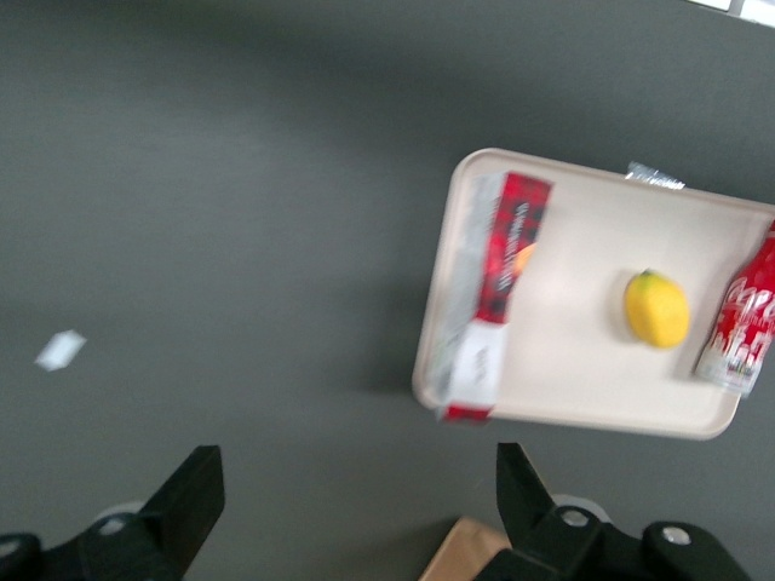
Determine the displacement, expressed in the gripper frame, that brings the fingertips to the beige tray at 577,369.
Right by 21.8cm / down by 8.5cm / forward by 33.8cm
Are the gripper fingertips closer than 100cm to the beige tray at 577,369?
Yes
